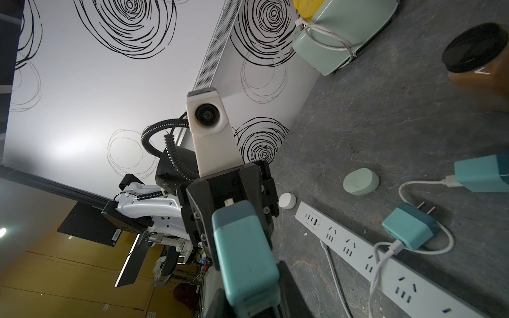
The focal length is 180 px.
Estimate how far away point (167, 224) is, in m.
0.50
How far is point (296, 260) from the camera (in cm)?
40.8
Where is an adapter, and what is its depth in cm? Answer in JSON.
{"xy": [242, 247], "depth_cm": 8.7}
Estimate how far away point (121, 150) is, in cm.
72.1
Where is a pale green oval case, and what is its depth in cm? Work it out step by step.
Pixel: (361, 182)
Opposite edges: (356, 170), (365, 194)
Size in the image = sqrt((365 - 356)^2 + (194 - 170)^2) = 26 px
Physical size: about 5.3 cm
Distance from the camera = focal length * physical size / size in the image = 180 * 5.3 / 26 = 36.7 cm
